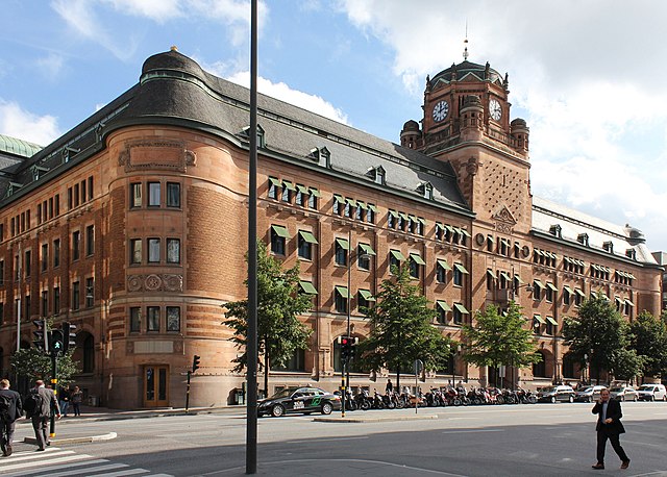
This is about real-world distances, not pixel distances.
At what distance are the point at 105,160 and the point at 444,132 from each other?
37289 millimetres

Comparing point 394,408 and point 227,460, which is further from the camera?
point 394,408

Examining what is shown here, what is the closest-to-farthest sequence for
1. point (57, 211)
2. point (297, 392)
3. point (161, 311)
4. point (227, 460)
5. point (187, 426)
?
1. point (227, 460)
2. point (187, 426)
3. point (297, 392)
4. point (161, 311)
5. point (57, 211)

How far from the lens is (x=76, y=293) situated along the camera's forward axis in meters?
52.7

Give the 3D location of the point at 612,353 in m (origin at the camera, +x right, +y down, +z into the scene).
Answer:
(27.75, 11.46, 75.62)

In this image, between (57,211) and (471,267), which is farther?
(471,267)

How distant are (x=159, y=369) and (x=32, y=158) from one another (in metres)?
31.4

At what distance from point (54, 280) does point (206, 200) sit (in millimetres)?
15929

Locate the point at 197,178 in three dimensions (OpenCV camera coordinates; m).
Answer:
(-8.35, -3.68, 46.66)

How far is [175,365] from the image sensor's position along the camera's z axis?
146ft

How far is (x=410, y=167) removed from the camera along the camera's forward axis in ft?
223

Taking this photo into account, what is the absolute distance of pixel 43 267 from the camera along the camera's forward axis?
189ft

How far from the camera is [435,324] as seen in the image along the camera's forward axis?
64.8m

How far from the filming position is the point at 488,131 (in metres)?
73.8

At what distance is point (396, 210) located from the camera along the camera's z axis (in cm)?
6278

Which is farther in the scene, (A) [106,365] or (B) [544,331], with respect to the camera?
(B) [544,331]

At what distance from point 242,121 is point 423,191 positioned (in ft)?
63.4

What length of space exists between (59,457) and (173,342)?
88.7 feet

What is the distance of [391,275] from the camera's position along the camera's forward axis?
61344mm

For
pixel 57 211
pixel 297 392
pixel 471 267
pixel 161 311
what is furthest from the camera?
pixel 471 267

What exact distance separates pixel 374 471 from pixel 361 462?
1.22m

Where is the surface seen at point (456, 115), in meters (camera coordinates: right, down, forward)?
(12.40, -12.40, 76.31)

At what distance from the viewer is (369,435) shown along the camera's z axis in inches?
911
